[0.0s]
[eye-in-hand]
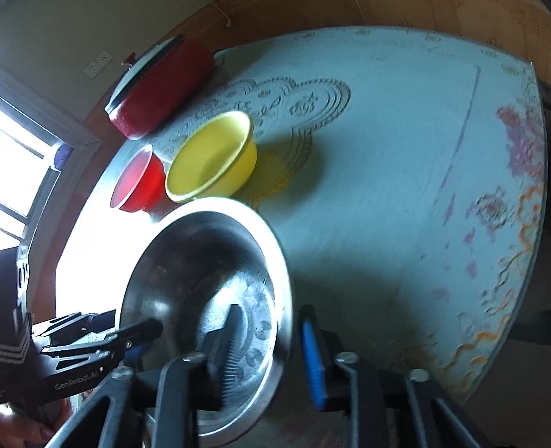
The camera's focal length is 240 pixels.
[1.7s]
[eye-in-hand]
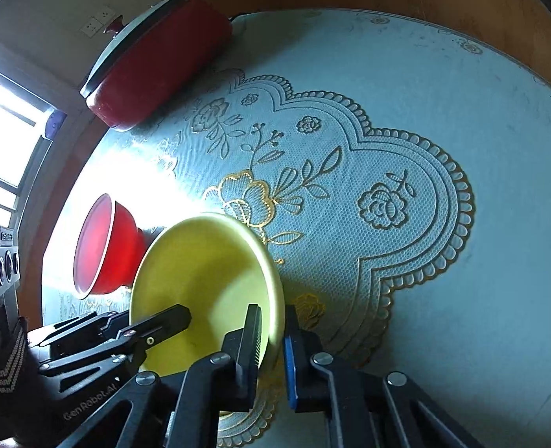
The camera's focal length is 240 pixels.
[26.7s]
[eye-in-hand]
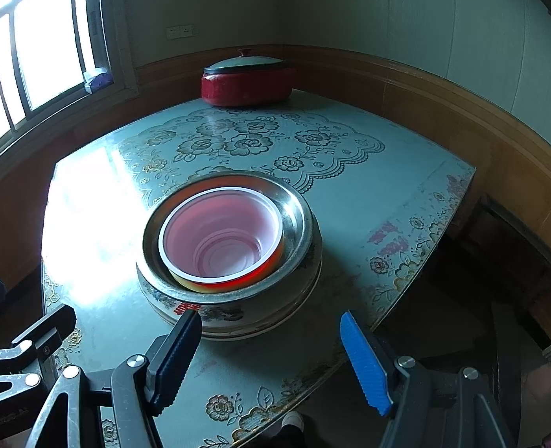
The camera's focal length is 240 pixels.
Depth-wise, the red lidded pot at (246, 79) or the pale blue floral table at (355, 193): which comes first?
The pale blue floral table.

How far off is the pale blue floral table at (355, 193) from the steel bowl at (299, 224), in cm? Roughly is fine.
Around 20cm.

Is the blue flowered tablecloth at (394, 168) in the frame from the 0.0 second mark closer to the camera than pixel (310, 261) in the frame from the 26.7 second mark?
Yes.

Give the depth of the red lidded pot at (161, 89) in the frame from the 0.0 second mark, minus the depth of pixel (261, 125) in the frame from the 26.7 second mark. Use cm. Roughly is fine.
-16cm.

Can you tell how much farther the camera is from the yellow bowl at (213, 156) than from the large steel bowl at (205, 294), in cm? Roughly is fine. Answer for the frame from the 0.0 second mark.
Around 9cm.

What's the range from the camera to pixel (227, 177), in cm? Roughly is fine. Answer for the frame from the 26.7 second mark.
Around 28cm.

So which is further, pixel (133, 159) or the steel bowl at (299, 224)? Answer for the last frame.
Pixel (133, 159).

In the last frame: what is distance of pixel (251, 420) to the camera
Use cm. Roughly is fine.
Around 16cm.

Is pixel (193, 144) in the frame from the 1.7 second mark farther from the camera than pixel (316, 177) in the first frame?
Yes.

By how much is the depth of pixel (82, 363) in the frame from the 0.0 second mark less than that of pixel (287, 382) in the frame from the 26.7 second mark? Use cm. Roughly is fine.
9cm.

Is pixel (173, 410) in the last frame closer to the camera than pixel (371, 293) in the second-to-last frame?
No.

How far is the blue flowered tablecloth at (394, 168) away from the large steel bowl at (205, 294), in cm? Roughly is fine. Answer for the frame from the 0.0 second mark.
Around 19cm.

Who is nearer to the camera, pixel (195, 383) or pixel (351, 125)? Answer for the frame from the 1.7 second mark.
Pixel (195, 383).

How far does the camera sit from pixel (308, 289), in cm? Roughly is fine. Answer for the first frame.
Around 17cm.

